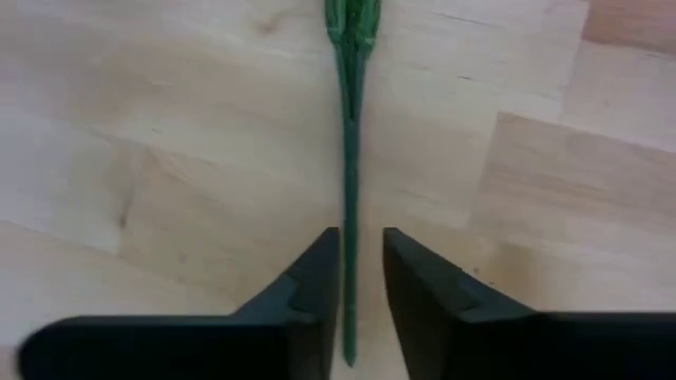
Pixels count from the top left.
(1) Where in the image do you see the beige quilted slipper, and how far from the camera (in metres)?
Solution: no beige quilted slipper in view
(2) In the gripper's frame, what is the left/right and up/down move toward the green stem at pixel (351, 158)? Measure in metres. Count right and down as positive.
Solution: (-0.005, -0.022)
